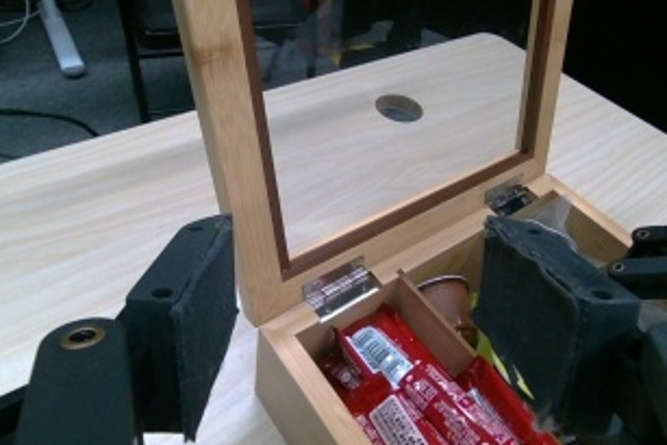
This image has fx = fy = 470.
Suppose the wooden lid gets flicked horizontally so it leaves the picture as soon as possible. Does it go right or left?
Right.
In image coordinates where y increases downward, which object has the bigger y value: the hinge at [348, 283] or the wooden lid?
The hinge.
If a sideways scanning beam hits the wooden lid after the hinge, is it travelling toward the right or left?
Right.
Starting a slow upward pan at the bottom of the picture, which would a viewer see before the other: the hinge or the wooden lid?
The hinge.
